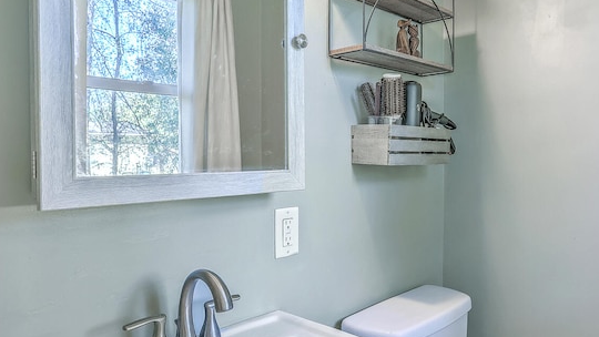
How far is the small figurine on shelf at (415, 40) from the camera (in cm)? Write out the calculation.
Edge pixels: (412, 23), (416, 57)
Physical size ≈ 11.4 cm
Size in the image = √((416 − 412)² + (57 − 23)²) = 34 px
Focal length ≈ 460 px
Distance from the camera = focal length × physical size / size in the image = 460 × 11.4 / 34 = 154.2 cm
